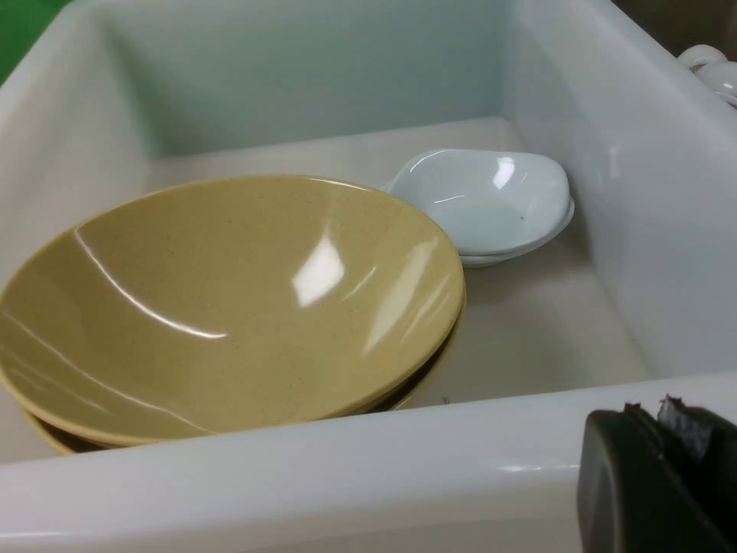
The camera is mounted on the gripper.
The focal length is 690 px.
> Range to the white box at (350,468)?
~19.9 cm
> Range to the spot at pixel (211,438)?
~21.0 cm
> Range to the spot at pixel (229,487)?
~19.8 cm
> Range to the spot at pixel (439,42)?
~61.4 cm
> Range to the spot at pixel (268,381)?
~38.9 cm
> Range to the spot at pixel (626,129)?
~40.7 cm
